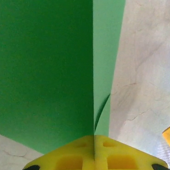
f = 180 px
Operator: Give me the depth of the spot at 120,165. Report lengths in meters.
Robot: approx. 0.073 meters
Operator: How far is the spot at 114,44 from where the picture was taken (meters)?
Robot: approx. 0.143 meters
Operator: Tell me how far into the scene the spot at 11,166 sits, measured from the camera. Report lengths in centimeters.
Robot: approx. 10.9 centimeters
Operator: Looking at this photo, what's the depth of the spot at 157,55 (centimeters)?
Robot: approx. 21.3 centimeters
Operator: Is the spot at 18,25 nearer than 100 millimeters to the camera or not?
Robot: yes
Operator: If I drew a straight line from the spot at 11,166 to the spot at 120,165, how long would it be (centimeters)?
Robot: approx. 7.0 centimeters
